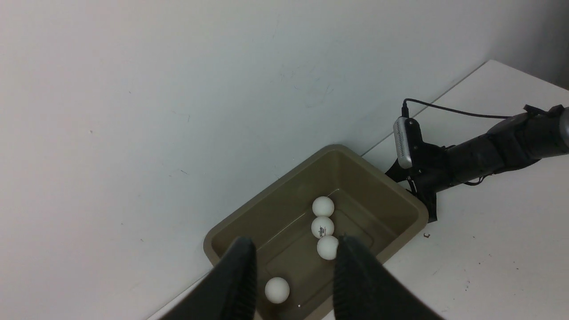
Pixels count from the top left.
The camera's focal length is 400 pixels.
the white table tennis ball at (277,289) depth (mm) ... 619
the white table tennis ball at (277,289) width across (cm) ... 3.8
